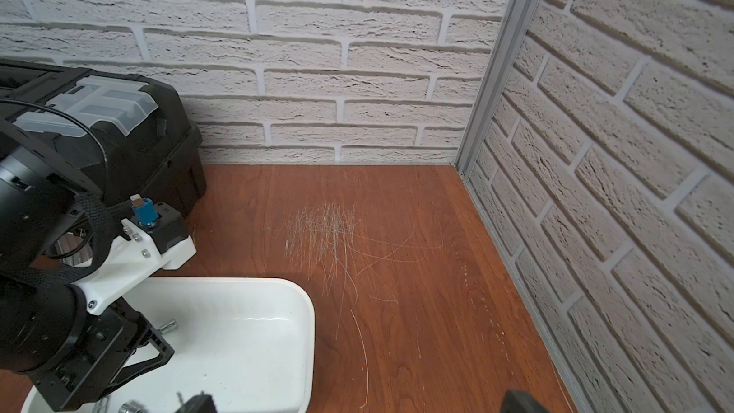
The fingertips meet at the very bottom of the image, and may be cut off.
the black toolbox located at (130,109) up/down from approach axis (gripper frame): up: 6 centimeters
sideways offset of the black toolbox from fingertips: left: 28 centimeters
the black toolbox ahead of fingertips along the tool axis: 32 centimeters
